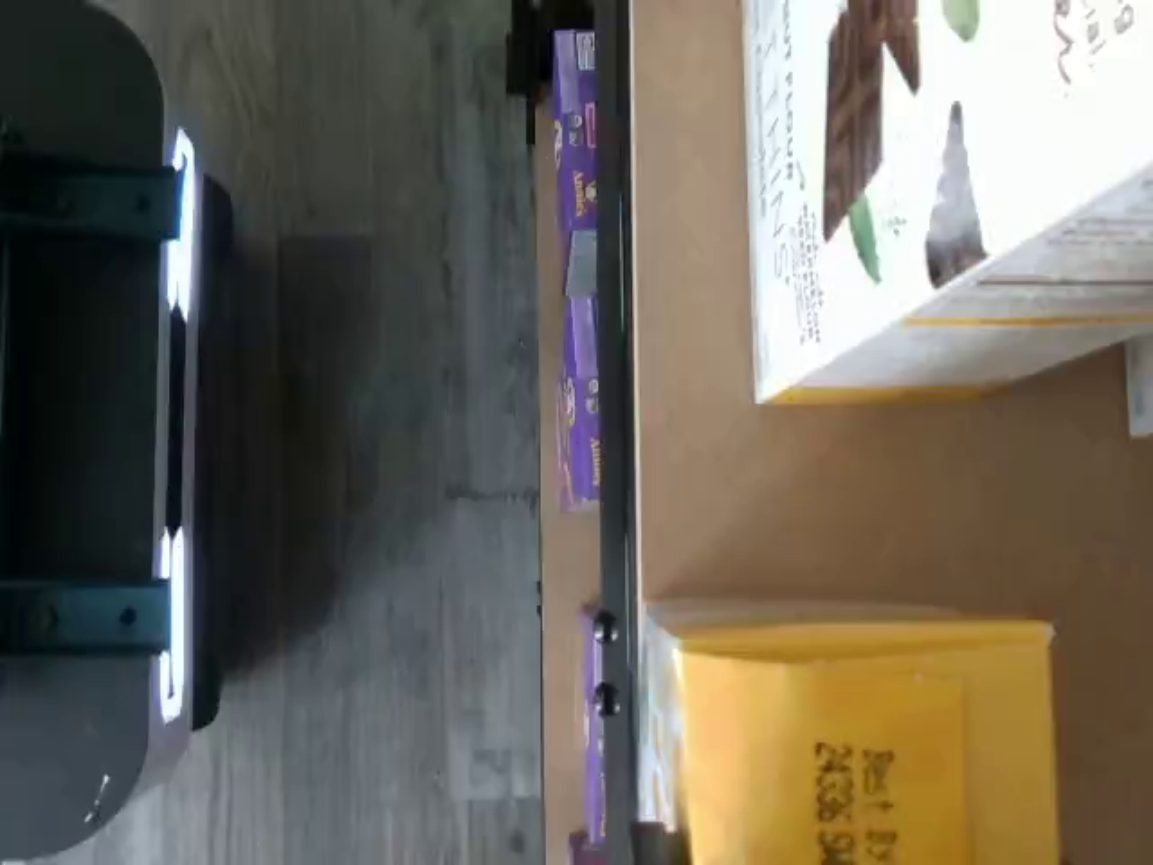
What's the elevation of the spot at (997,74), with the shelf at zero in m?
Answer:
Around 0.138 m.
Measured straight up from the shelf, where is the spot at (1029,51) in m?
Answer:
Around 0.146 m.
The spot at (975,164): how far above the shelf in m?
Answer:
Around 0.129 m.
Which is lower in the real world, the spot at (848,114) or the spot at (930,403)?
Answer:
The spot at (930,403).
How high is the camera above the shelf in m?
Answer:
Around 0.260 m.
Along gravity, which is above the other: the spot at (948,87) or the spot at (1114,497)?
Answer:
The spot at (948,87).
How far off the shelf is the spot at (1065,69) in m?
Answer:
Around 0.152 m.
